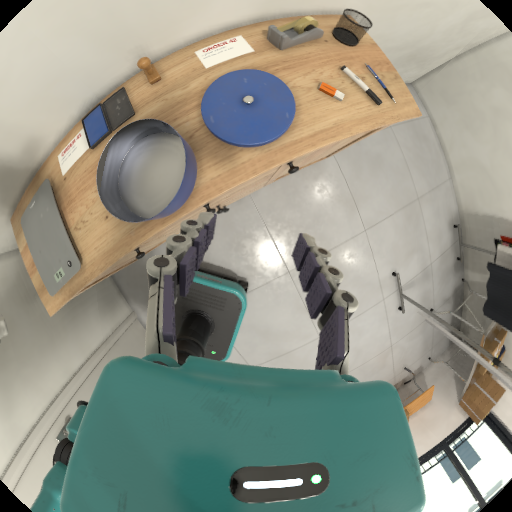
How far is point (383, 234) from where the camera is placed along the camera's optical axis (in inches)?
49.85

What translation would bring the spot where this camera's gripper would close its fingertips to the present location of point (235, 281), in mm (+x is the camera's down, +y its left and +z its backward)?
(156, 119, -1031)

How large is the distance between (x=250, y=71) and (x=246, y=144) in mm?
189

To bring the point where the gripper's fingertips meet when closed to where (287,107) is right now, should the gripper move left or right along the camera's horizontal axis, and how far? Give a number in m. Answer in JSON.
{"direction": "right", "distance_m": 0.066}

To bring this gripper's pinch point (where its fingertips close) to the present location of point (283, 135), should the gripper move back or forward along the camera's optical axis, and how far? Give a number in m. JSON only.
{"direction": "forward", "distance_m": 0.227}

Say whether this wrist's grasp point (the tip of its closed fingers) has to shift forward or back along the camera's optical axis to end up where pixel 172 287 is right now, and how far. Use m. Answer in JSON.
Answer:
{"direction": "back", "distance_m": 0.067}

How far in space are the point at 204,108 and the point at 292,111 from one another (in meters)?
0.18

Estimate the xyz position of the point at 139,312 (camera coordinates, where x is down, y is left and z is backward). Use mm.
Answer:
(419, 865, -1312)

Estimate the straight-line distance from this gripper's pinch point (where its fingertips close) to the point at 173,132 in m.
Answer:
0.35

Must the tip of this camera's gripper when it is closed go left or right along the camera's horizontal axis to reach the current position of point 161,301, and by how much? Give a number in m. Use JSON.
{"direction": "left", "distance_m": 0.036}

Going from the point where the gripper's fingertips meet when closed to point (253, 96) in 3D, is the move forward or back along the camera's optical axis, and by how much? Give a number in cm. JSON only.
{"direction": "forward", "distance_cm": 18.6}

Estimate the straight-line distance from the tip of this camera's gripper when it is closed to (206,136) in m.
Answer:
0.34

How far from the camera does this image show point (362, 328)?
56.69 inches

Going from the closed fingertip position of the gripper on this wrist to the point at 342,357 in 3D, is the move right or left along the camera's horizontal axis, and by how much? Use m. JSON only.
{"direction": "right", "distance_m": 0.033}

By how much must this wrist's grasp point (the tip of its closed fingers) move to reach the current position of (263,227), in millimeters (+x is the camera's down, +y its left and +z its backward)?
(-163, -45, -1069)

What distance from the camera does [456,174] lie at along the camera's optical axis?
1.10 metres

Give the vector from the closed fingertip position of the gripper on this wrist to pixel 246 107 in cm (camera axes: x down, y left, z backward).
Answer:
(-29.5, 1.9, -19.2)

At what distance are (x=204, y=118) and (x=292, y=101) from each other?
18.8 cm

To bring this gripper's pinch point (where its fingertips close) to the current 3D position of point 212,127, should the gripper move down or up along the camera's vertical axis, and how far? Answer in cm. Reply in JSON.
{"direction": "up", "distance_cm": 25.1}

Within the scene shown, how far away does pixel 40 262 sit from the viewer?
380 millimetres
